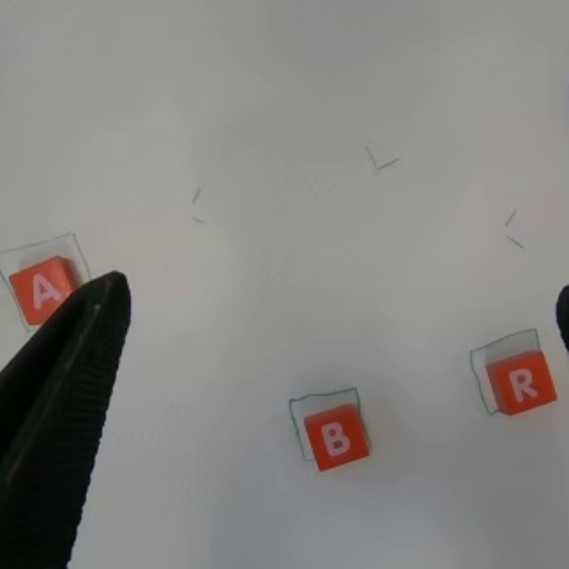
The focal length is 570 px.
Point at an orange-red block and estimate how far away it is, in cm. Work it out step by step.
Pixel: (45, 283)
Edges: (18, 303), (75, 278)
Size in the image = sqrt((75 - 18)^2 + (303 - 278)^2) = 62 px
True size ≈ 3.3 cm
Depth = focal length * true size / size in the image = 570 * 3.3 / 62 = 30.3 cm
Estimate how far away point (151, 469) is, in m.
0.325
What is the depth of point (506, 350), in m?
0.333
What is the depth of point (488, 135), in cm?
33.4
